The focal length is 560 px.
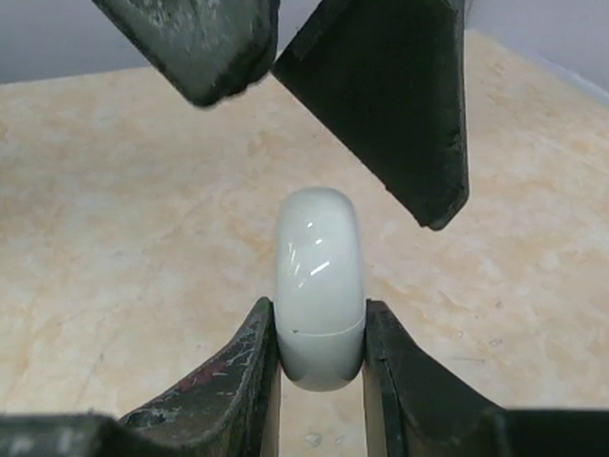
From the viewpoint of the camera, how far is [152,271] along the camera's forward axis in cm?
41.3

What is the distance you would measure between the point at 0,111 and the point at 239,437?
598mm

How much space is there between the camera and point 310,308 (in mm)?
115

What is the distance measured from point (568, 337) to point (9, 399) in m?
0.362

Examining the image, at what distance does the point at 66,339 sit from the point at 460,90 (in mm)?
314

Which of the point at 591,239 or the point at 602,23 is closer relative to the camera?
the point at 591,239

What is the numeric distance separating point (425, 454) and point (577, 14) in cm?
80.9

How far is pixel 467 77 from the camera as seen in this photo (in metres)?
0.710

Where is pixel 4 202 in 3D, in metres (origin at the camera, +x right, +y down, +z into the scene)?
(-0.241, -0.021, 0.465)

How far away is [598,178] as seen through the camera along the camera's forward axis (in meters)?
0.544

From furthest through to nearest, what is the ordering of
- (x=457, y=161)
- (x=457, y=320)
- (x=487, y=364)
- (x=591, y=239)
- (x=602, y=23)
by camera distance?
(x=602, y=23) → (x=591, y=239) → (x=457, y=320) → (x=487, y=364) → (x=457, y=161)

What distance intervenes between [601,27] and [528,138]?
223mm

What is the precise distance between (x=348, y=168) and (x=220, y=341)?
23.2 centimetres

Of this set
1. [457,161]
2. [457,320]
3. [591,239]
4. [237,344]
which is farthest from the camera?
[591,239]

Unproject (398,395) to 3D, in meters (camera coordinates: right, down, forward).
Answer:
(0.014, 0.025, 0.084)

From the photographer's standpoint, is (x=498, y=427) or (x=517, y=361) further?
(x=517, y=361)

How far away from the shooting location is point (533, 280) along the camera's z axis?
0.423 meters

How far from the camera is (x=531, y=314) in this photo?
1.301 feet

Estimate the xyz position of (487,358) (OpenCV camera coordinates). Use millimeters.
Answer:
(123, 87, 364)

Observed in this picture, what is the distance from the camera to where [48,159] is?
0.514m

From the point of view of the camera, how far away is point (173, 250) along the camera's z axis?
1.415 feet

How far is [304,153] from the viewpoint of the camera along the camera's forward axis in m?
0.545

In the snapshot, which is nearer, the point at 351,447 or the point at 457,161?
the point at 457,161
